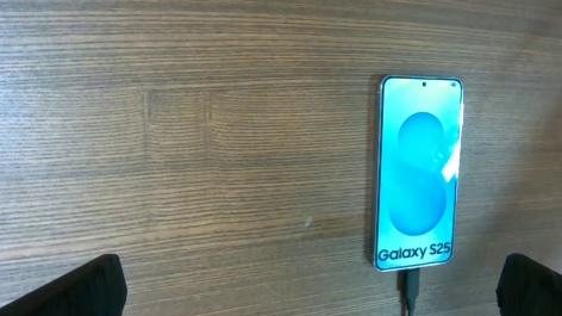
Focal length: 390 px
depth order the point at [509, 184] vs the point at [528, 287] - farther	the point at [509, 184]
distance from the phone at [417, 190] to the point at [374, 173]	3.6 cm
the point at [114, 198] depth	24.6 cm
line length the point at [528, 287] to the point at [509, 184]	28.0 cm
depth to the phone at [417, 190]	28.8 cm
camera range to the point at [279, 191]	27.1 cm
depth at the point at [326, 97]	26.9 cm
